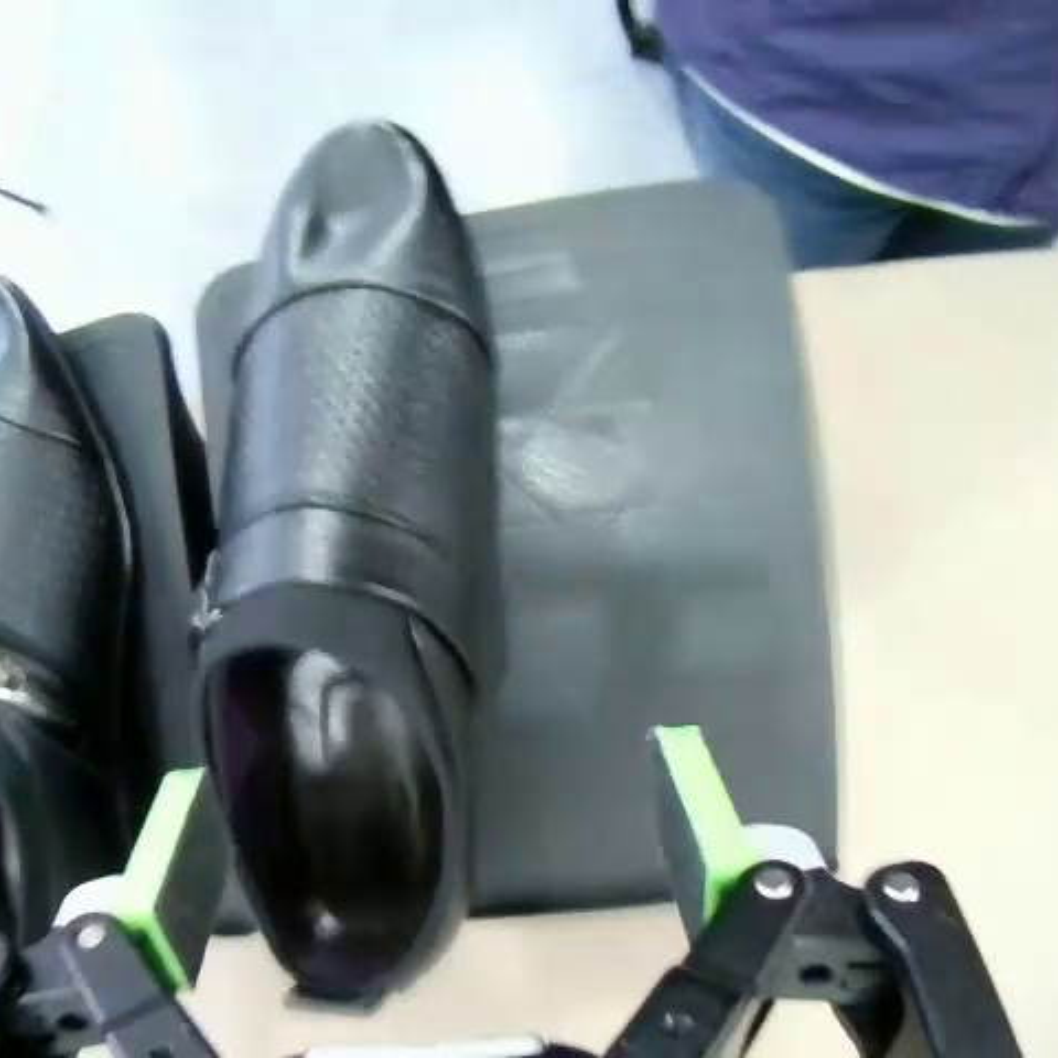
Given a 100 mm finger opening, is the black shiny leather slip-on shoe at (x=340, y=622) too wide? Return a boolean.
false
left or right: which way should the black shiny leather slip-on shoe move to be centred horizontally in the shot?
right
